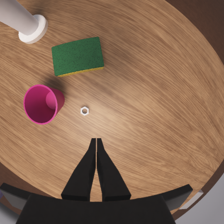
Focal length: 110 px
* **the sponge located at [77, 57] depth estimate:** 8.1 inches
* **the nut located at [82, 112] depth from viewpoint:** 10.3 inches
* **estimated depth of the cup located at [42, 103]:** 9.2 inches
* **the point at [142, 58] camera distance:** 10.0 inches
